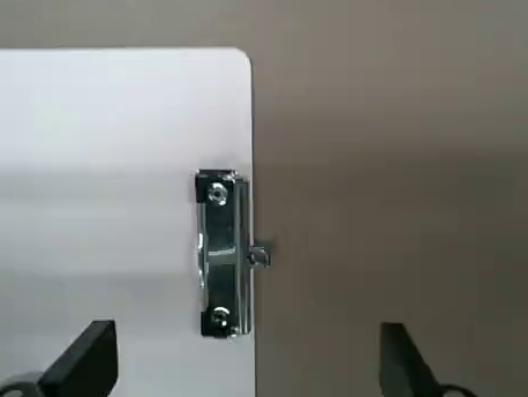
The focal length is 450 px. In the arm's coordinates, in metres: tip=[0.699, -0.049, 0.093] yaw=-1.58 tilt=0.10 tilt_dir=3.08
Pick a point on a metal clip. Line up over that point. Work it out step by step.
Metal clip: pixel (228, 253)
Where the gripper would land: (264, 235)
Error right in the image ≈ -0.020 m
Error up in the image ≈ -0.008 m
Image right, in the arm's axes = (cos(yaw), sin(yaw)) = (cos(-1.58), sin(-1.58)) = (-0.009, -1.000)
Image up, in the arm's axes = (-sin(yaw), cos(yaw)) = (1.000, -0.009)
Move = error right * image right + error up * image up = -0.020 * (-0.009, -1.000) + (-0.008) * (1.000, -0.009) = (-0.008, 0.020) m
New position = tip + move = (0.699, -0.049) + (-0.008, 0.020) = (0.691, -0.029) m
Length of the move = sqrt((-0.008)^2 + 0.020^2) = 0.022 m
Lined up to begin with (within 0.02 m)? 0.022 >= 0.02, so no
